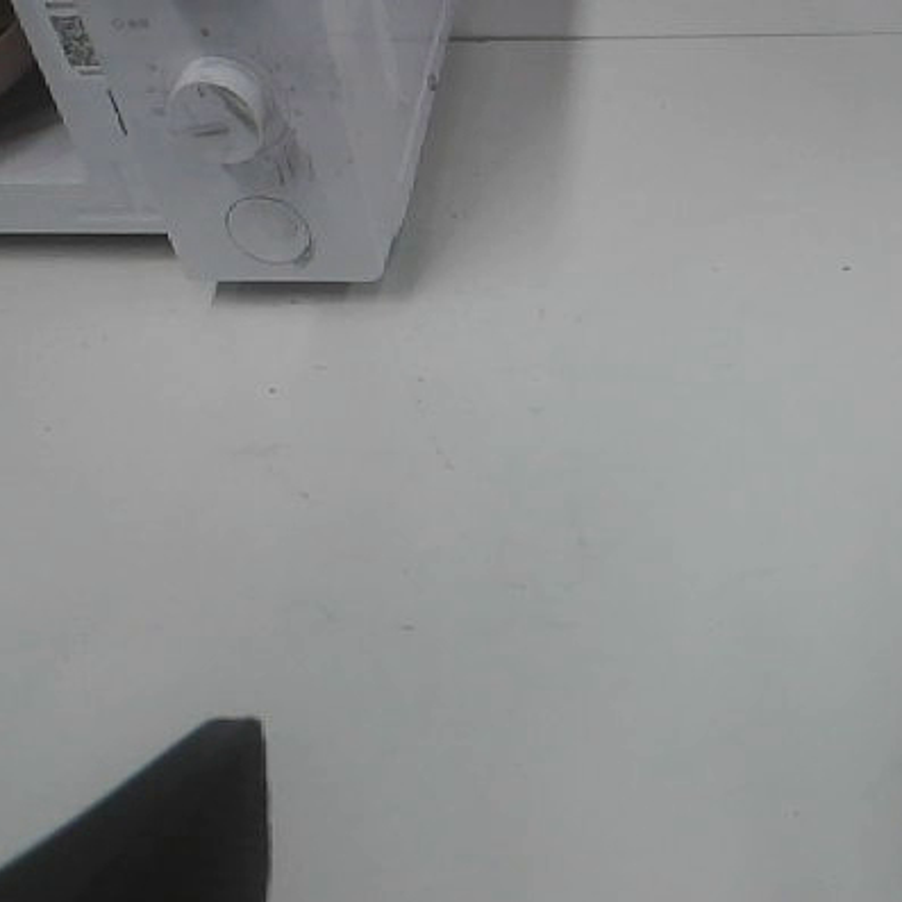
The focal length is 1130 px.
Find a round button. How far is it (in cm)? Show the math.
Pixel: (269, 228)
Opposite edges: (228, 231), (310, 231)
Apparent span = 310 - 228 = 82 px
Physical span: about 3.6 cm
Depth = focal length * physical span / apparent span = 1130 * 3.6 / 82 = 49.6 cm
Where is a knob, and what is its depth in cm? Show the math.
Pixel: (223, 114)
Opposite edges: (194, 149), (253, 74)
Apparent span = sqrt((253 - 194)^2 + (149 - 74)^2) = 95 px
Physical span: about 3.9 cm
Depth = focal length * physical span / apparent span = 1130 * 3.9 / 95 = 46.4 cm
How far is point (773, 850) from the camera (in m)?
0.358
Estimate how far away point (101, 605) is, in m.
0.431
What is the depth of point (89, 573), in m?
0.441
